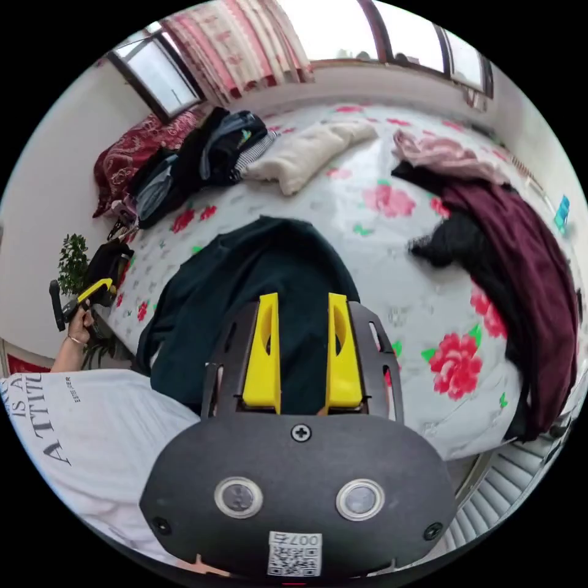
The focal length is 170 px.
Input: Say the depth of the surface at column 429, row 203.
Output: Around 38.0 centimeters.
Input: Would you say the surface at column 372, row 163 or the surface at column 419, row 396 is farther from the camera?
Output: The surface at column 372, row 163.
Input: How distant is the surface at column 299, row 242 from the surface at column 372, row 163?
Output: Around 46.8 centimeters, point to point.
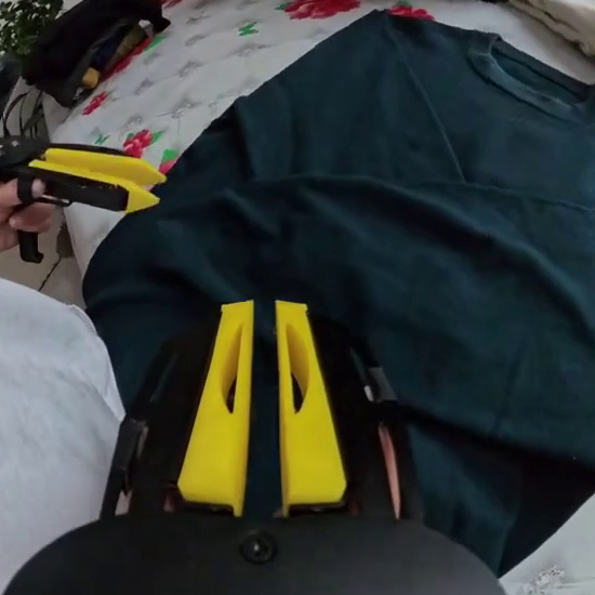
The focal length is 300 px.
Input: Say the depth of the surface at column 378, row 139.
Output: Around 27.9 centimeters.
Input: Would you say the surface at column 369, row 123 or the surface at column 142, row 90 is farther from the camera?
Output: The surface at column 142, row 90.
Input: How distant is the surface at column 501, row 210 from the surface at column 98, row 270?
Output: Around 45.2 centimeters, point to point.
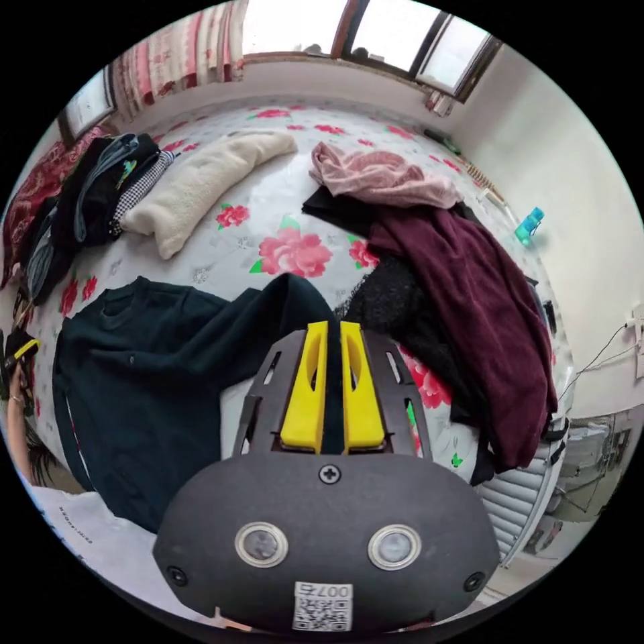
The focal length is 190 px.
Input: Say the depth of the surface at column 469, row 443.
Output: Around 35.6 centimeters.
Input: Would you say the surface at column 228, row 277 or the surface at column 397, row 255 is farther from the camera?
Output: The surface at column 397, row 255.
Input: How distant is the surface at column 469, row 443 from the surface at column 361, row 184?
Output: Around 73.2 centimeters, point to point.
